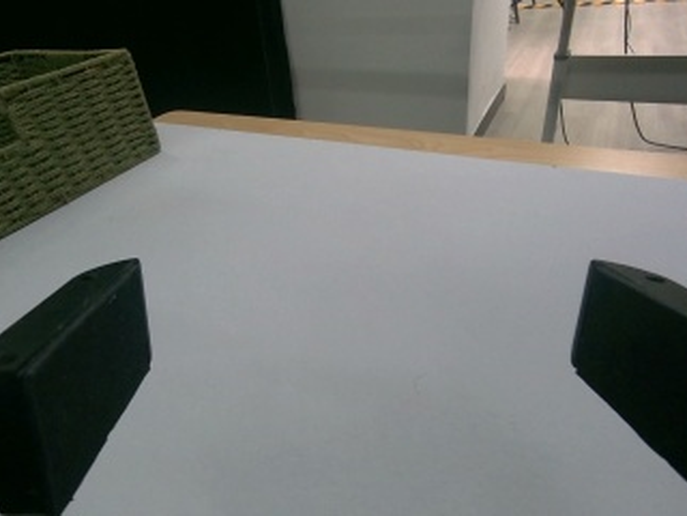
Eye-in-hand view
The depth of the spot at (582, 123) is 206 cm.
The spot at (269, 89) has a depth from the camera of 163 cm.
Seen from the camera, the spot at (164, 218) lies at a depth of 42 cm.
Out of the spot at (168, 392) and the spot at (509, 31), closest to the camera is the spot at (168, 392).
The z-distance from the camera to the spot at (505, 222) is 37 cm.
From the spot at (505, 222) to the spot at (164, 218) it is 29 cm.
